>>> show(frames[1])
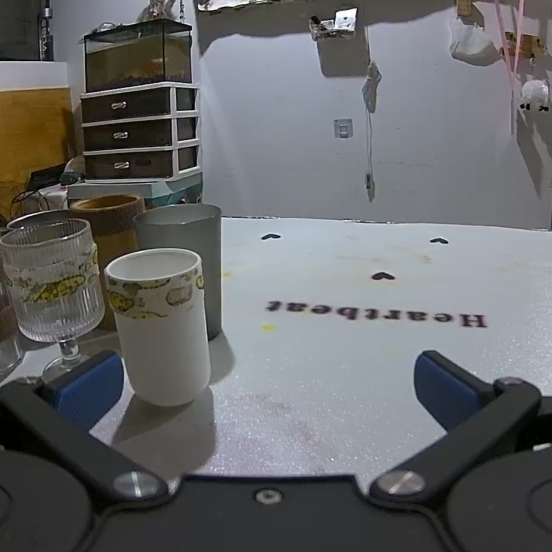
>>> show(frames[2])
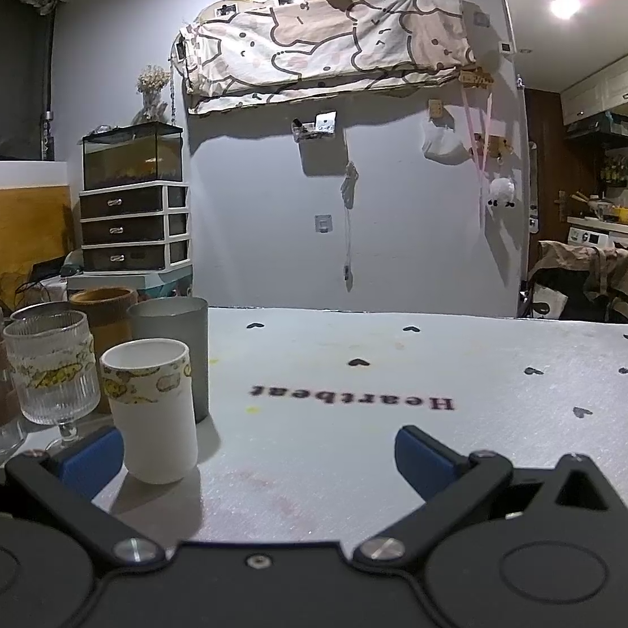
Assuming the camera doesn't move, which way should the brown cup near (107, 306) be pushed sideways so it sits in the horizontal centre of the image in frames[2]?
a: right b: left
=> a
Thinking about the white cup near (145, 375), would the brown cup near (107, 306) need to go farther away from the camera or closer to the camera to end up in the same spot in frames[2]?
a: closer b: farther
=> a
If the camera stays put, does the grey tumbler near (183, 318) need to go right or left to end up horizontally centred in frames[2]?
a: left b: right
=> b
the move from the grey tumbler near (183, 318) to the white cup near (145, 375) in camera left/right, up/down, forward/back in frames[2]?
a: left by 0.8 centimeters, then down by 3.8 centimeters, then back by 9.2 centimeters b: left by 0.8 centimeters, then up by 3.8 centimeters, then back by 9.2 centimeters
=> a
